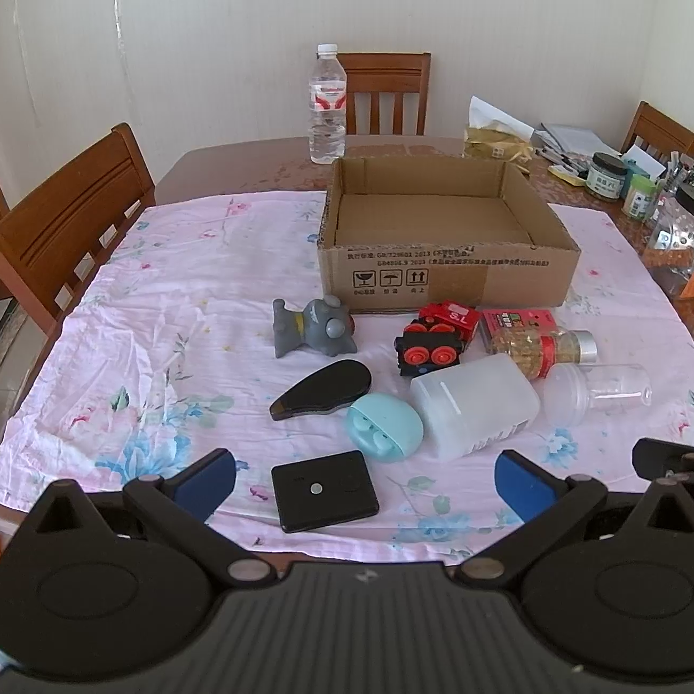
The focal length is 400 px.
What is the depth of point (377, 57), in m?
1.057
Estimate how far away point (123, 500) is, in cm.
8.0
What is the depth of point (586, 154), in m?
1.065
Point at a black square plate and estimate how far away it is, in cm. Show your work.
Location: (318, 493)
Edge pixels: (276, 501), (371, 482)
Apparent size = sqrt((371 - 276)**2 + (501 - 482)**2) = 97 px
Physical size ~ 6.7 cm
Depth = focal length * physical size / apparent size = 400 * 6.7 / 97 = 27.6 cm
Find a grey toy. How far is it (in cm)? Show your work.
Location: (324, 326)
Edge pixels: (273, 330), (353, 324)
Apparent size = sqrt((353 - 273)**2 + (330 - 324)**2) = 80 px
Physical size ~ 6.9 cm
Depth = focal length * physical size / apparent size = 400 * 6.9 / 80 = 34.5 cm
